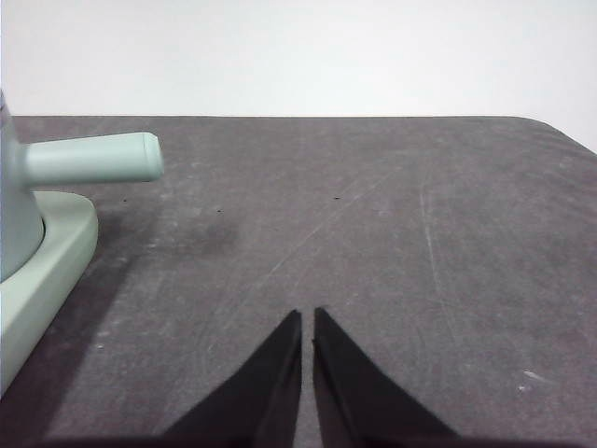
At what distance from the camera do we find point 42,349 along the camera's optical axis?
275 millimetres

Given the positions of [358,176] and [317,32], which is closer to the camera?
[358,176]

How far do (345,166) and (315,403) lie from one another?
13.57 inches

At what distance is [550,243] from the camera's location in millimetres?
398

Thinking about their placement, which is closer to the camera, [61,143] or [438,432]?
[438,432]

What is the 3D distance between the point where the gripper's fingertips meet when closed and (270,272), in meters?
0.230

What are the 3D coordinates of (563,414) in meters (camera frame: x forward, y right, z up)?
(0.244, 0.149, -0.111)

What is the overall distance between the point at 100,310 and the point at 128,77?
19.30 inches

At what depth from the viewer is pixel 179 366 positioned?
0.267 metres

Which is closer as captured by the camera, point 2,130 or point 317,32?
point 2,130

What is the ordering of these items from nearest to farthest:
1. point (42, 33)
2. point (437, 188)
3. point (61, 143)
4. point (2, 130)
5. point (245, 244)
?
point (2, 130)
point (61, 143)
point (245, 244)
point (437, 188)
point (42, 33)

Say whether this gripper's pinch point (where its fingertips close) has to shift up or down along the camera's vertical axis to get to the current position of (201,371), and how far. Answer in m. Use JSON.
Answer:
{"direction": "down", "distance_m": 0.064}

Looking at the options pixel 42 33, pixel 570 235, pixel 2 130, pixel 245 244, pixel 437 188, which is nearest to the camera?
pixel 2 130

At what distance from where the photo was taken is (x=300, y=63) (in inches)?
26.57

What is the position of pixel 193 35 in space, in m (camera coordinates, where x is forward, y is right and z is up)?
(0.648, -0.172, 0.288)

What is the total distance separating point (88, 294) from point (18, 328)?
0.096 metres

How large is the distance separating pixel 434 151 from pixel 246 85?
0.318 meters

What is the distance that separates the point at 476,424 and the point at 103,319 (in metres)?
0.252

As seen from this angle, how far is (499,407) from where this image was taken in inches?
9.72

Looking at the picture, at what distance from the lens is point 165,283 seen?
0.336 metres

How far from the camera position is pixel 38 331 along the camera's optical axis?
9.85 inches

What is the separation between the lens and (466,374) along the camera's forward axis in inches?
10.48

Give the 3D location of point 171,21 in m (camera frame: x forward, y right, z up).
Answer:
(0.637, -0.203, 0.304)

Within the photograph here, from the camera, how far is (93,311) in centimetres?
30.7

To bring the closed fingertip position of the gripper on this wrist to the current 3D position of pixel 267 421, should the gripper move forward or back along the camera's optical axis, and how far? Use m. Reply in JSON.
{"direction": "back", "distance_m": 0.051}

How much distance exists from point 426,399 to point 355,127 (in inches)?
19.49

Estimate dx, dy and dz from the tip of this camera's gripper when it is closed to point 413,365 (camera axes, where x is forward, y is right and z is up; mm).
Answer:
(149, 68, -62)
